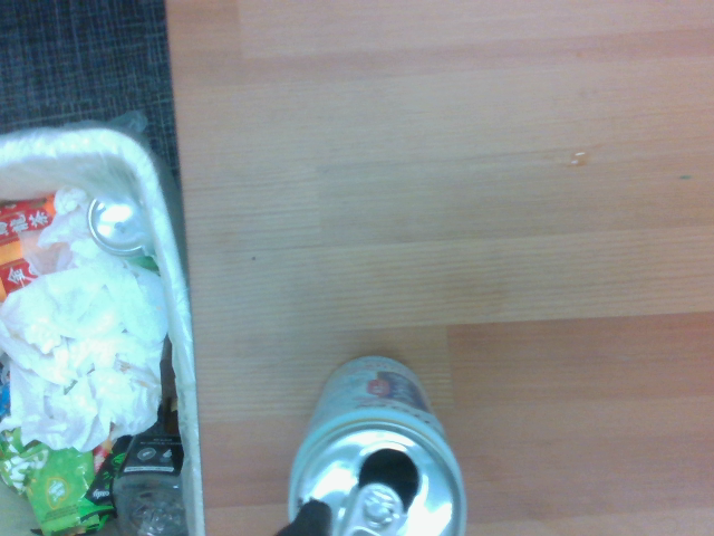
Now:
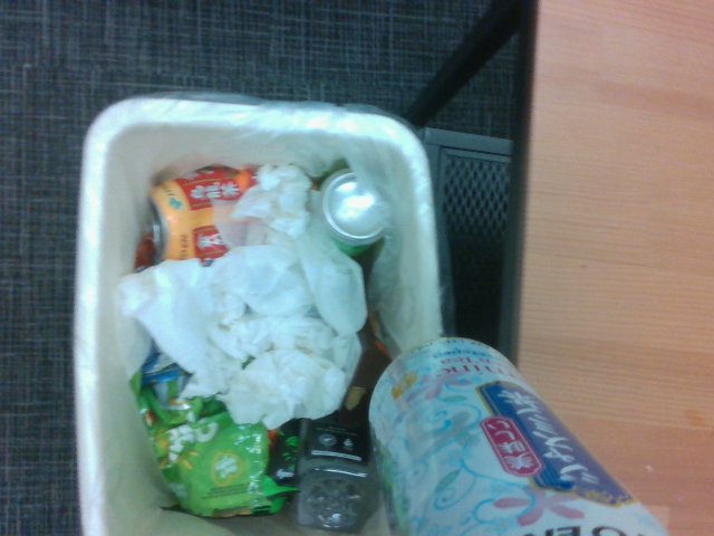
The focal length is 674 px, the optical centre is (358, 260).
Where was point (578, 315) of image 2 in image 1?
[255, 311]
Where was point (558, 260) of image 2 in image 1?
[222, 257]
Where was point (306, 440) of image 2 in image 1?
[127, 457]
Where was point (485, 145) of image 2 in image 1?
hidden
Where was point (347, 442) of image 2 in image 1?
[167, 453]
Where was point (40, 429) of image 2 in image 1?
hidden
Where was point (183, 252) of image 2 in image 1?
[5, 287]
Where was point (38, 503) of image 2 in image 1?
out of view
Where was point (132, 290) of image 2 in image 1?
out of view
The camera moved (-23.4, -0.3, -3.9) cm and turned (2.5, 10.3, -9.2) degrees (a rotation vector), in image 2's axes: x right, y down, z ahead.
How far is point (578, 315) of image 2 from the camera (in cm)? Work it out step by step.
In image 1: (255, 311)
Lens distortion: small
Without the rotation = (255, 311) rotated by (-2.5, -10.3, 9.2) degrees = (116, 316)
Shift in x = 116 - 578 = -462 px
Pixels from centre = 116 - 358 = -242 px
Depth = (focal length * move right - pixels from centre * move ahead) / shift = (674 * (-23.4) - (-242) * (-3.9)) / (-462) = (-15771.6 - 943.8) / (-462) = -16715.4 / (-462) = 36.2 cm
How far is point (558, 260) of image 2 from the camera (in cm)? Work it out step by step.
In image 1: (222, 257)
Lens distortion: small
Without the rotation = (222, 257) rotated by (-2.5, -10.3, 9.2) degrees = (90, 254)
Shift in x = 90 - 558 = -468 px
Pixels from centre = 90 - 358 = -268 px
Depth = (focal length * move right - pixels from centre * move ahead) / shift = (674 * (-23.4) - (-268) * (-3.9)) / (-468) = (-15771.6 - 1045.2) / (-468) = -16816.8 / (-468) = 35.9 cm
